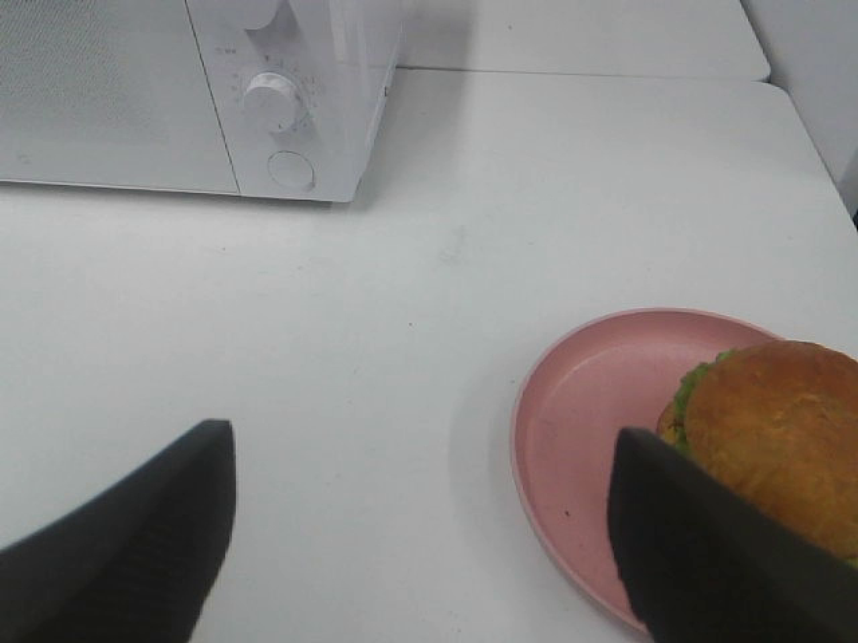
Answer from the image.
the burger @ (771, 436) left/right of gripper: right
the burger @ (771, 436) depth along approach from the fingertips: 152 mm
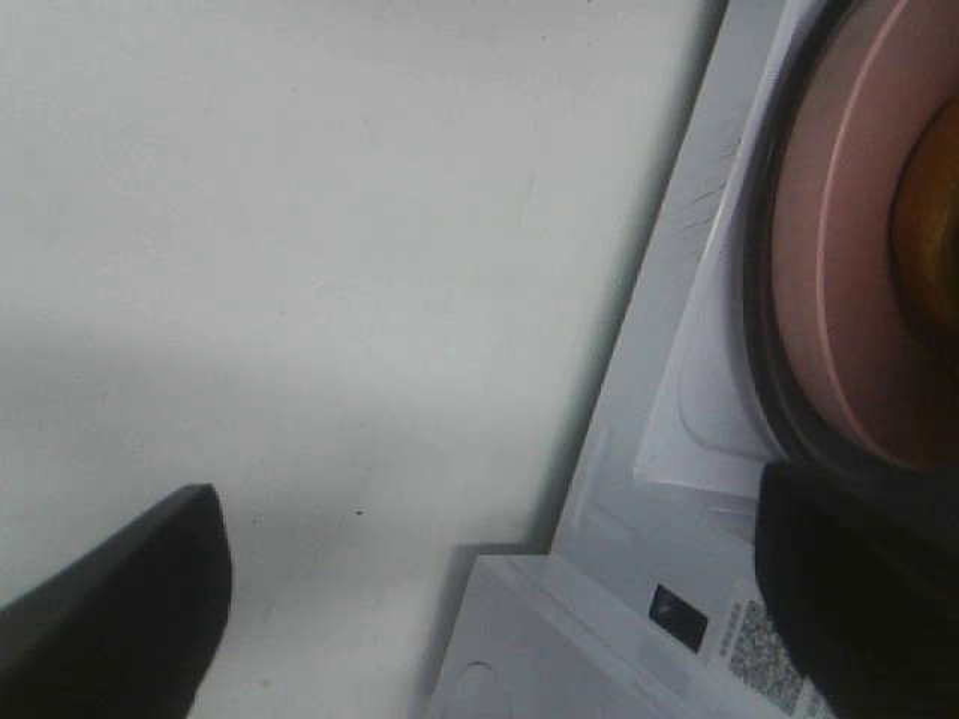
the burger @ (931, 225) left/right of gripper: right
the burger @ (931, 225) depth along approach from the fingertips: 182 mm
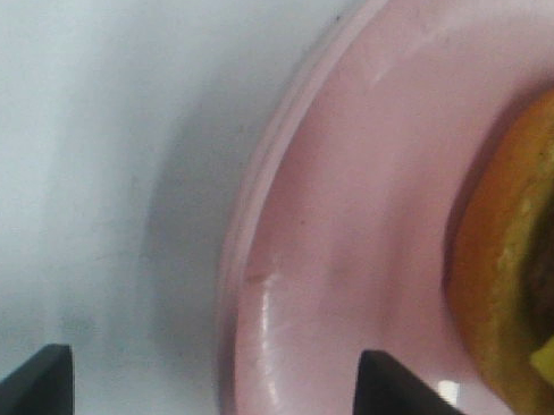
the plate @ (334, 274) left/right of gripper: right
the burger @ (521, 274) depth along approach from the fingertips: 20 mm
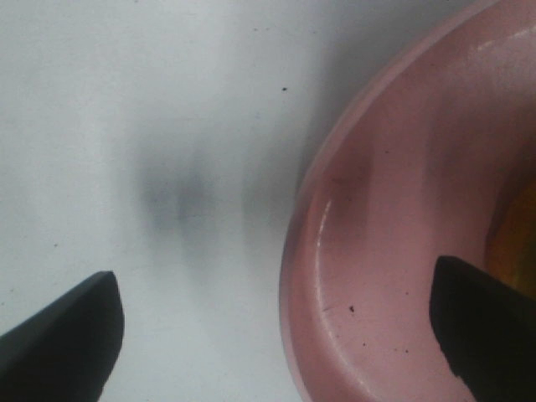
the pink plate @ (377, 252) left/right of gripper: right
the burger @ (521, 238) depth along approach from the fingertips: 34 mm
